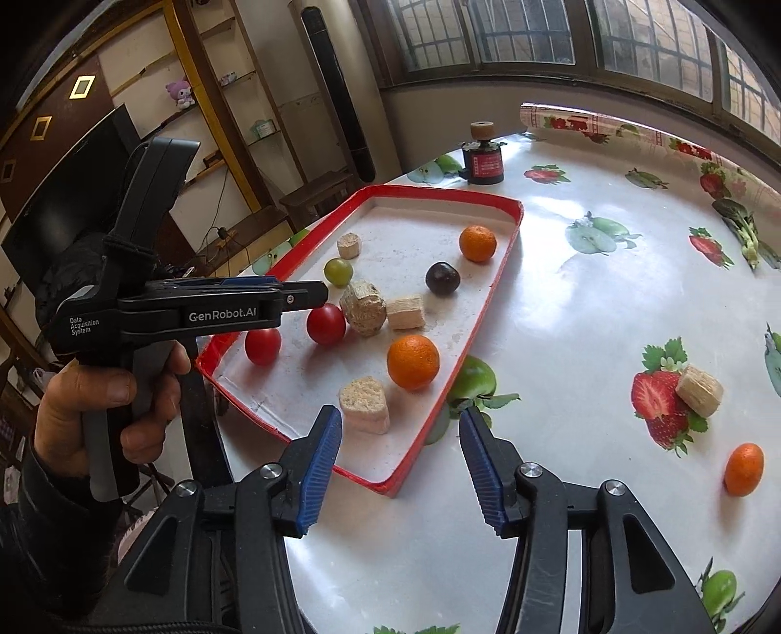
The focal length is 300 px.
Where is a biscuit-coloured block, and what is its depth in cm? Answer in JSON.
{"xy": [365, 404], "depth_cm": 16.7}
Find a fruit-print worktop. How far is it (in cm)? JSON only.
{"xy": [610, 303], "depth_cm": 20.4}
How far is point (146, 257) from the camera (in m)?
0.097
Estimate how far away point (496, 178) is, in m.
0.372
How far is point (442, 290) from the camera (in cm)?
23.9
